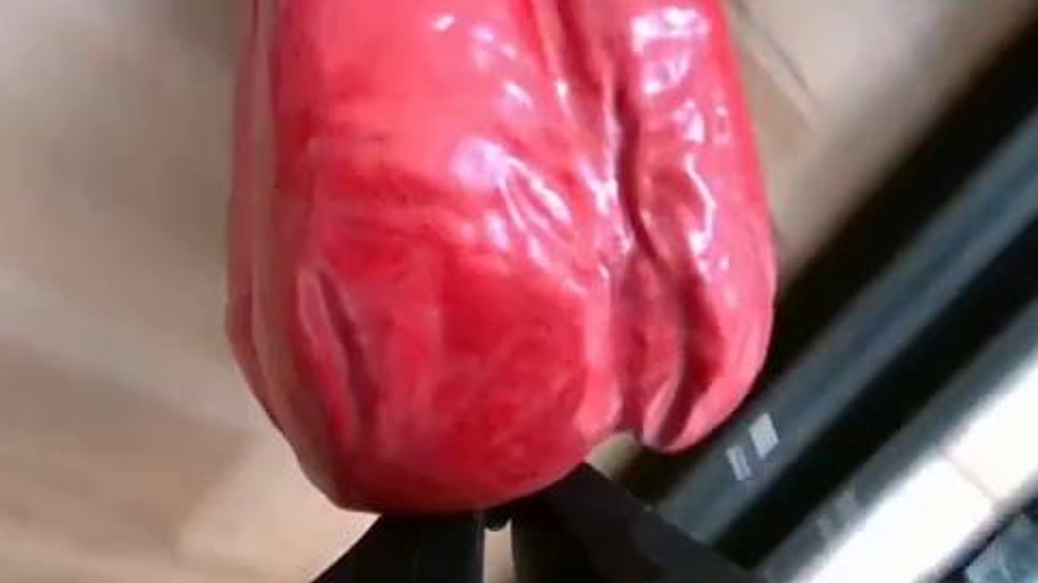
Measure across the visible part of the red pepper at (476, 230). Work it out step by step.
Real size ≈ 6.6 cm
Edge pixels: (232, 230), (768, 230)
Apparent size = 768 - 232 = 536 px
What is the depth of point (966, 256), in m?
0.162
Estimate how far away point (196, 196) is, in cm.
11.3
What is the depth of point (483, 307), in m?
0.072
